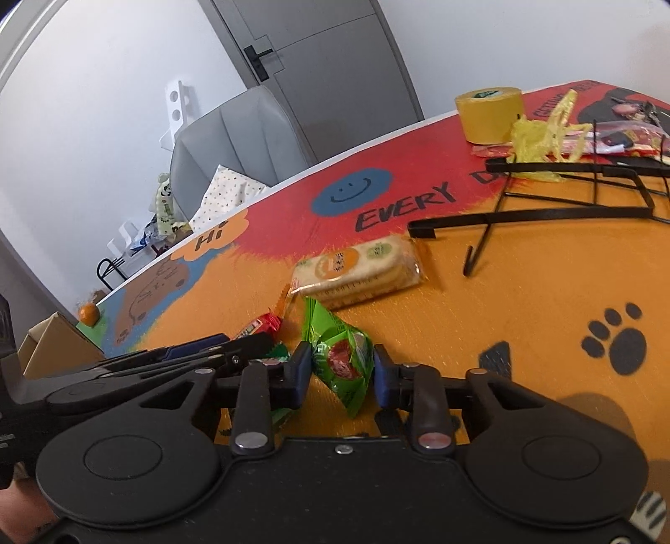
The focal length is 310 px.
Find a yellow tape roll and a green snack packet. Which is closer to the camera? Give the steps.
Yellow tape roll: at (487, 112), depth ≈ 26.8 cm
Green snack packet: at (343, 350), depth ≈ 13.0 cm
Comparison: 13.0 < 26.8
Closer to the camera: green snack packet
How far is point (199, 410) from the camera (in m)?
0.068
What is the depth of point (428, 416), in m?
0.067
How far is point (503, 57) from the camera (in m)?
0.673
